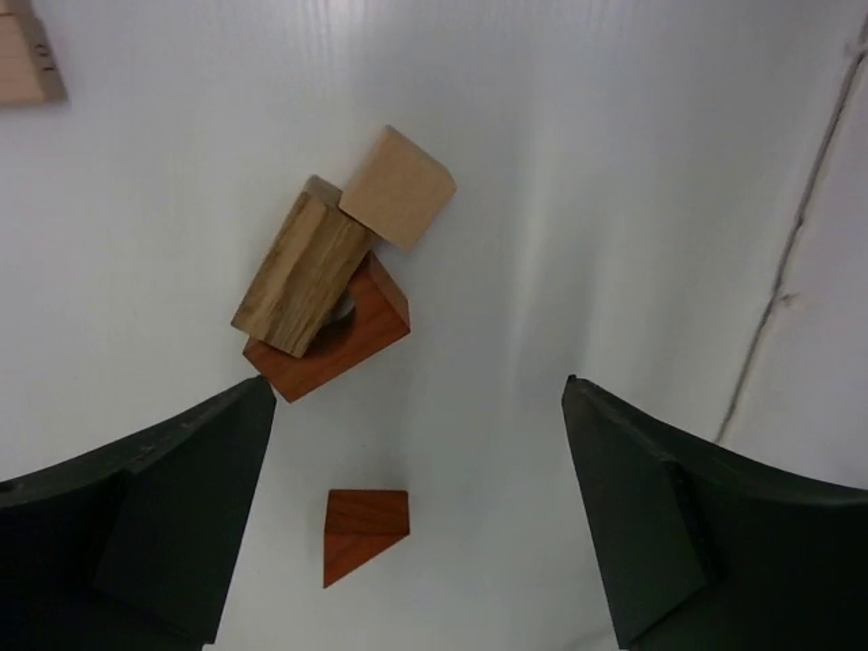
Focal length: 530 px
If someone looks at this photo as it is, which side, left or right, should they search for the tan bar at (299,271)?
left
Could a small rightward step, from the camera's view, help line the gripper up with the tan bar at (299,271)?
no
